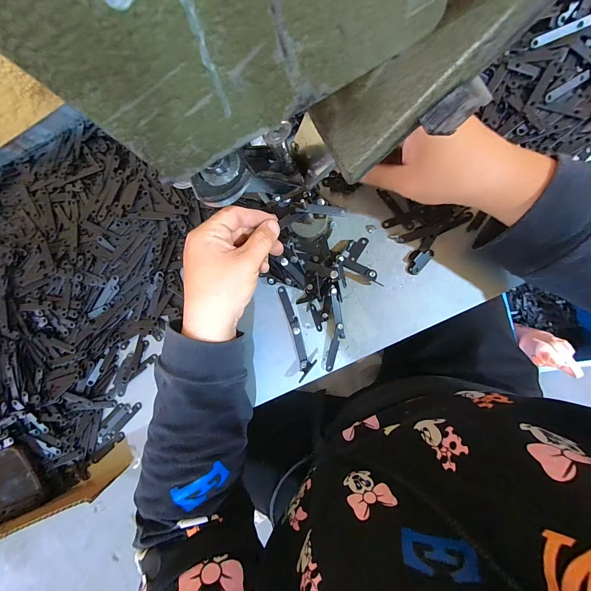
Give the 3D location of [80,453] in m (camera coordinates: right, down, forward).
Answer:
(-0.252, 0.186, 0.353)

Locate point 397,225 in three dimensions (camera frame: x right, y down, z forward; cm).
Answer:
(10.5, -7.3, 30.9)

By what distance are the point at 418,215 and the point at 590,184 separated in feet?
0.415

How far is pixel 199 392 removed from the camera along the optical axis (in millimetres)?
254

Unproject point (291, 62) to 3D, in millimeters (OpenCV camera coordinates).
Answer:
(-1, -59, 76)

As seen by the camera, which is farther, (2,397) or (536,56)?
(2,397)

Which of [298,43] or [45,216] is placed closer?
[298,43]

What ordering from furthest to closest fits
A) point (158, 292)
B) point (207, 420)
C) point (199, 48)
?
point (158, 292), point (207, 420), point (199, 48)

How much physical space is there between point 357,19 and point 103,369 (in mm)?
400

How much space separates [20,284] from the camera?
0.349m

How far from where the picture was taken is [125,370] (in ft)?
1.151

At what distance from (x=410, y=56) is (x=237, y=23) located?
0.285 feet

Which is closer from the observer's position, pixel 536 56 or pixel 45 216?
pixel 536 56

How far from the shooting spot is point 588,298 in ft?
0.767

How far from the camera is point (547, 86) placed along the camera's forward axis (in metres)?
0.279

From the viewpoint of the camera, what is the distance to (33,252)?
34.9 centimetres

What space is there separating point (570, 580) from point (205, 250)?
0.298 m

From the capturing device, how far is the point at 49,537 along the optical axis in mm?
1330

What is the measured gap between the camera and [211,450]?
268 mm

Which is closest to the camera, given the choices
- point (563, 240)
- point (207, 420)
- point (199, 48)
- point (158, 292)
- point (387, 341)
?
point (199, 48)

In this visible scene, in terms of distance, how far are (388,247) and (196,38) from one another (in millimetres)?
277

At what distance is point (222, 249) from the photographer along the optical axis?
0.252 meters

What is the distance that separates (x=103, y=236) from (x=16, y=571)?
6.111ft
